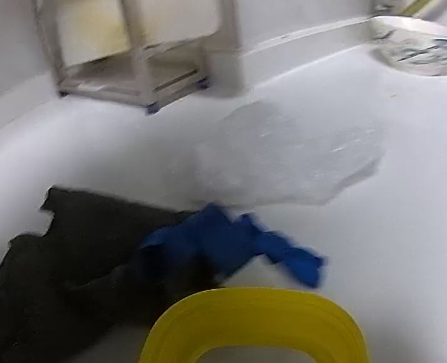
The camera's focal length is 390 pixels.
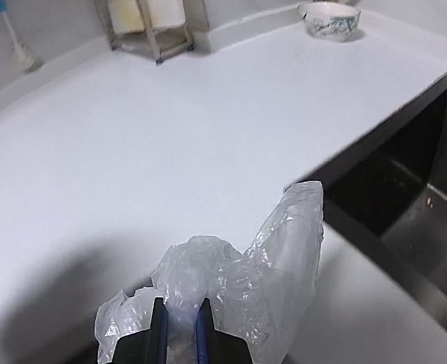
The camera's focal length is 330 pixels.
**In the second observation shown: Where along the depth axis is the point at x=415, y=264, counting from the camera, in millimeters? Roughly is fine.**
429 mm

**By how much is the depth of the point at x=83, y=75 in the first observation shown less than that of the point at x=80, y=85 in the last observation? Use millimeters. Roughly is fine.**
82 mm

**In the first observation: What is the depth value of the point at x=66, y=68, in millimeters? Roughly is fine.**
489 mm

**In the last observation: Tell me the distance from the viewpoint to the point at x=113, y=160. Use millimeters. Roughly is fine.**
355 mm

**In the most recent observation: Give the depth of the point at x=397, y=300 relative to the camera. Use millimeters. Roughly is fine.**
198 mm

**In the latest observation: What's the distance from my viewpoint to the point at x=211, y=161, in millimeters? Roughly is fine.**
329 mm

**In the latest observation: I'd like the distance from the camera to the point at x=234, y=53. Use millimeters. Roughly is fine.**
542 mm

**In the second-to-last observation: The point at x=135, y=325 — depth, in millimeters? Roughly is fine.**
165 mm

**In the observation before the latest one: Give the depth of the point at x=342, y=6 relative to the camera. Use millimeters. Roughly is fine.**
494 mm

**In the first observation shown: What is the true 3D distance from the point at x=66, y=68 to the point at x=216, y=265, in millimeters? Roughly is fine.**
448 mm

